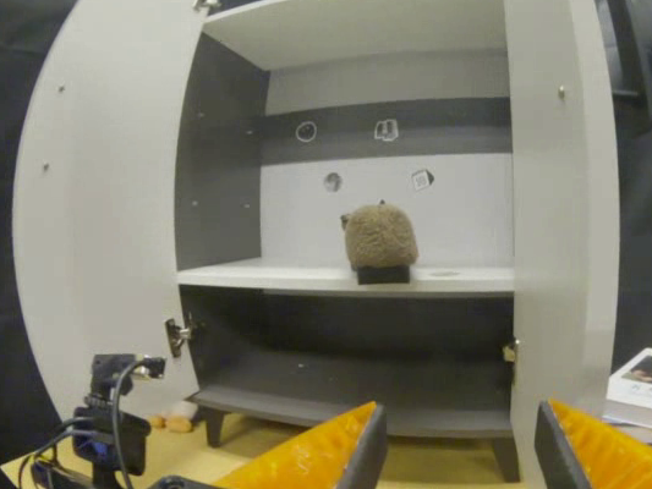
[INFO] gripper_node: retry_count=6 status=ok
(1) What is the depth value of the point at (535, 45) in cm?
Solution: 21.7 cm
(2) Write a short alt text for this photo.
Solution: An open cabinet with a fuzzy brown object on its shelf, seen from above a gripper's orange-tipped fingers.
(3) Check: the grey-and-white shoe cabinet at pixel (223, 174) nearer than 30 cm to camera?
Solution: No
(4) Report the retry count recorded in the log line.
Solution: The retry count is 6.
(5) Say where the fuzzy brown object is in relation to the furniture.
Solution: It is on the middle shelf inside the open cabinet.
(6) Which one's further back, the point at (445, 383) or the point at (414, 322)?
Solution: The point at (414, 322)
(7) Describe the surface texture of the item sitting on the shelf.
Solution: It has a fuzzy, plush-like brown surface above a dark base.
